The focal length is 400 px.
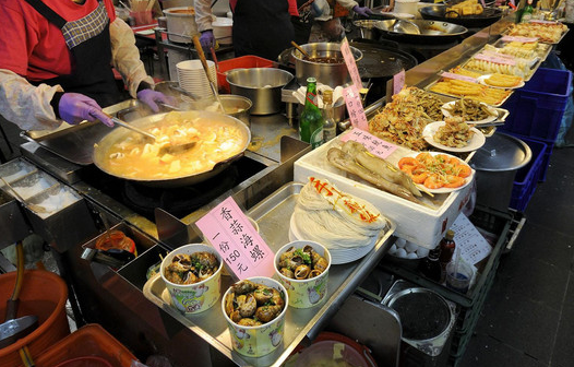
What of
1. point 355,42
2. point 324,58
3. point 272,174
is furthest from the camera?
point 355,42

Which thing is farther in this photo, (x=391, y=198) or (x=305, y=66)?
(x=305, y=66)

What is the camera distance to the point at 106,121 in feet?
6.28

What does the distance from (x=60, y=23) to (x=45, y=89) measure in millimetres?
459

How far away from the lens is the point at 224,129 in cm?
215

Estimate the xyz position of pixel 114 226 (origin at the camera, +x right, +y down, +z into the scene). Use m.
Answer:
(-0.73, 0.18, 1.82)

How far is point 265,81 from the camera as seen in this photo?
2.86 meters

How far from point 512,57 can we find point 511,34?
1.35 metres

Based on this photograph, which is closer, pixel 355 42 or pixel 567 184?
pixel 355 42

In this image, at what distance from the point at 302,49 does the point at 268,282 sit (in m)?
2.05

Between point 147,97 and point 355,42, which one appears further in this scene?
point 355,42

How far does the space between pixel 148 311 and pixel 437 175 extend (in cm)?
135

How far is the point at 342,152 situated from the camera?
1.92m

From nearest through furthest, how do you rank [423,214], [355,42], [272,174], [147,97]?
1. [423,214]
2. [272,174]
3. [147,97]
4. [355,42]

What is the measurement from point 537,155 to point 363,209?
2773mm

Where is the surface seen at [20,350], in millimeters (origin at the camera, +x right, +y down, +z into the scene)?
(-1238, 771, 2093)

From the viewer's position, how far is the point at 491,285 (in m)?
2.97

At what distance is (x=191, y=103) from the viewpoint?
2.44m

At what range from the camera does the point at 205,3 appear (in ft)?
12.8

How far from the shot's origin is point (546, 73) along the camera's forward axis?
13.9ft

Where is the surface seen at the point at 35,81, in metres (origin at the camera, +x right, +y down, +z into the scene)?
(-1.39, -0.58, 2.35)

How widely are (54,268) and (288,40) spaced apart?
286 centimetres

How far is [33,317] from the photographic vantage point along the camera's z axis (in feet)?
7.48
